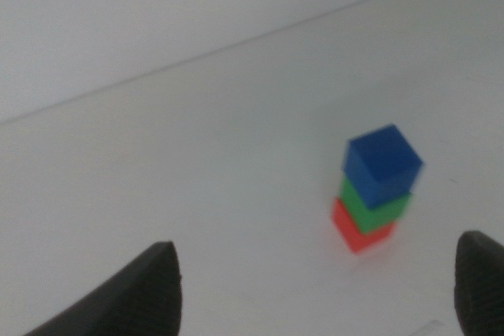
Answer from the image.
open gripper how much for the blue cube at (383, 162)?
0.063 m

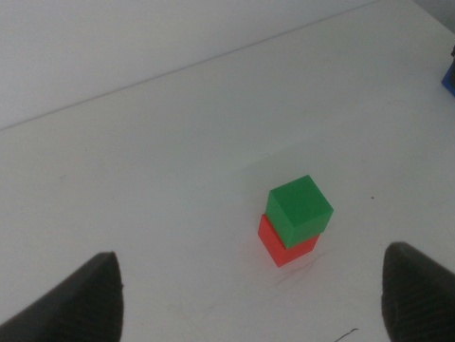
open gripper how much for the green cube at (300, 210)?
0.065 m

